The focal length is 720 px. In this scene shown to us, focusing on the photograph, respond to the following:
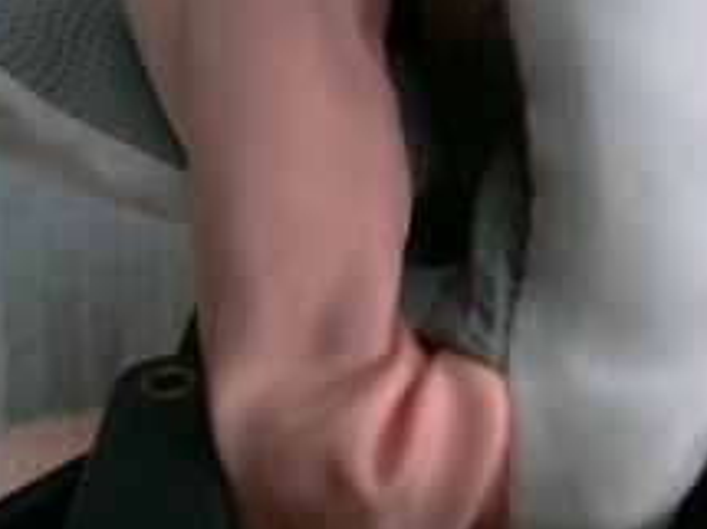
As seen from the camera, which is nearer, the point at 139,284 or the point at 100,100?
the point at 100,100

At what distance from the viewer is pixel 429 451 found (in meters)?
0.06

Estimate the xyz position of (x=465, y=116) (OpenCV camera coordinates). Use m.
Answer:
(0.011, -0.015, 0.071)

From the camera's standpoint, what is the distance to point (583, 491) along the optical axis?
0.213ft

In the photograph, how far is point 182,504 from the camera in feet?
0.20

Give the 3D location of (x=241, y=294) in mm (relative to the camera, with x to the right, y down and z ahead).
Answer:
(-10, 3, 63)

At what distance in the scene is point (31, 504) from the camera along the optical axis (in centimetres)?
7.1

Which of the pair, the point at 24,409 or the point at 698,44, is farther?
the point at 24,409

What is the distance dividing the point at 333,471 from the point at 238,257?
0.066 ft

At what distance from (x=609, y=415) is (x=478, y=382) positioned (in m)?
0.01

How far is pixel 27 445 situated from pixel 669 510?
20.3cm

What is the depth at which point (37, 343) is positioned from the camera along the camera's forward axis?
229 mm

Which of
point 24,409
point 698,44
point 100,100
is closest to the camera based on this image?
point 698,44

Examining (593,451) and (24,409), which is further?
(24,409)

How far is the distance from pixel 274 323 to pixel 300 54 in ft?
0.08

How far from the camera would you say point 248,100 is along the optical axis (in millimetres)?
61

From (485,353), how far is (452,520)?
0.58 inches

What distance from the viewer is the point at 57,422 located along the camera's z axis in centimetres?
22.4

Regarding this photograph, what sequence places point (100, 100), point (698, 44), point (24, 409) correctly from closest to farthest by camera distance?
1. point (698, 44)
2. point (100, 100)
3. point (24, 409)

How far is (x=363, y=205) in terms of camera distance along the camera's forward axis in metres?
0.06

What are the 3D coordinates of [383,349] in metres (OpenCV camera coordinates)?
(0.003, 0.007, 0.063)

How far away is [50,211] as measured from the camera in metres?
0.24
